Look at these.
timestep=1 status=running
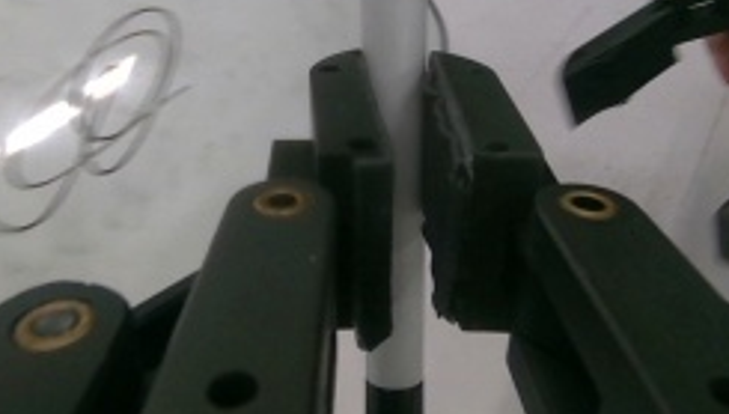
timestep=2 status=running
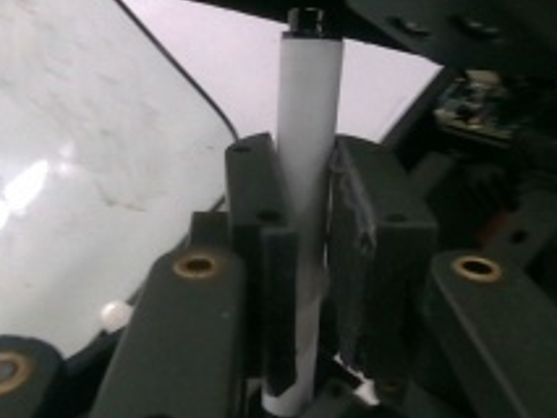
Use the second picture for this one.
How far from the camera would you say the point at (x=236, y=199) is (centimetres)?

approx. 8.8 centimetres

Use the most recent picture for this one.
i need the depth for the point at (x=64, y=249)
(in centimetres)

approx. 20.8 centimetres

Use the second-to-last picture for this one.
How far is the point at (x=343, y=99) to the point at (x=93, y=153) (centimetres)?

approx. 12.4 centimetres

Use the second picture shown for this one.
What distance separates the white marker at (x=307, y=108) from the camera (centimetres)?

approx. 10.2 centimetres

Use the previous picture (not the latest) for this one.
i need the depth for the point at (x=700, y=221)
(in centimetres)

approx. 29.4 centimetres

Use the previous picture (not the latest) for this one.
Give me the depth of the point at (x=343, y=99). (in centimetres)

approx. 9.8 centimetres

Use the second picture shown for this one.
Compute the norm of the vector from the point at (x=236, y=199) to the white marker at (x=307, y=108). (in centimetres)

approx. 2.5 centimetres

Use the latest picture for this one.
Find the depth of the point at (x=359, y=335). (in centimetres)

approx. 8.2 centimetres

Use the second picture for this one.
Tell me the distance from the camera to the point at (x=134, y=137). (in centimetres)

approx. 24.4 centimetres

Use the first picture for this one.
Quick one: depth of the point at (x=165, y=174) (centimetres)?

approx. 20.7 centimetres

